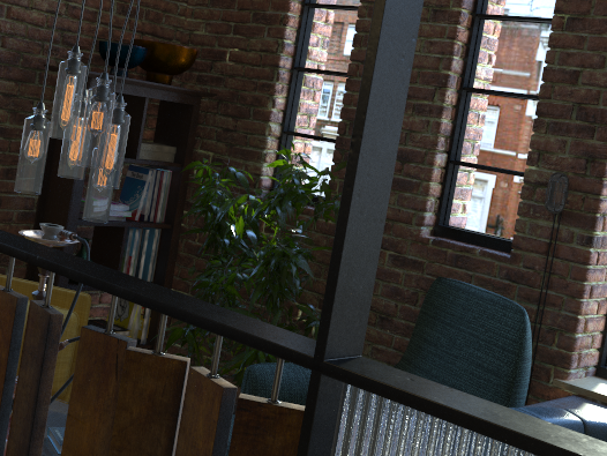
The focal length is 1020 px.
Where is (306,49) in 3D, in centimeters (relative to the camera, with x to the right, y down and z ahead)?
(1, -86, 485)

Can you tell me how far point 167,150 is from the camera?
16.0 ft

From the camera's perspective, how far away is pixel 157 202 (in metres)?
4.89

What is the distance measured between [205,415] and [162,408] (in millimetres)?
67

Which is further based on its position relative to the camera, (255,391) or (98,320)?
(98,320)

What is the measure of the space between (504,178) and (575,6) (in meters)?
0.74

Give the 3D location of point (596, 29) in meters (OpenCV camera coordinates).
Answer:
(1.08, -0.74, 3.82)

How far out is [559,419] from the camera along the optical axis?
329 centimetres

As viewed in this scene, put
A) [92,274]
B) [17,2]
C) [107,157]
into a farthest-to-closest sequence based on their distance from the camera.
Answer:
[17,2] → [107,157] → [92,274]

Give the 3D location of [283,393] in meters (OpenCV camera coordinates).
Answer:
(-0.08, 0.62, 3.87)

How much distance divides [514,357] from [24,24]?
254cm

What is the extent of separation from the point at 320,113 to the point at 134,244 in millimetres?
1077

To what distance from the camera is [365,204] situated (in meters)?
0.80

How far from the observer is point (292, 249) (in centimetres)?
411

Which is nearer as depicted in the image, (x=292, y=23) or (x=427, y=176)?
(x=427, y=176)

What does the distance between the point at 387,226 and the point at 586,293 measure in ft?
2.94

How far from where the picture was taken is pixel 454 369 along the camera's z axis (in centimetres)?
379

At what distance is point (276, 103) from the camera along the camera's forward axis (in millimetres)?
4821

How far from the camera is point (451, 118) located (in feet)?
14.1

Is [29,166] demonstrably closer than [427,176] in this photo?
Yes

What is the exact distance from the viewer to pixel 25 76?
177 inches

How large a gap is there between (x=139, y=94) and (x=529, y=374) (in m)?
2.12

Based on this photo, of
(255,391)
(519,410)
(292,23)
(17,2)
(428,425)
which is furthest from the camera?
(292,23)
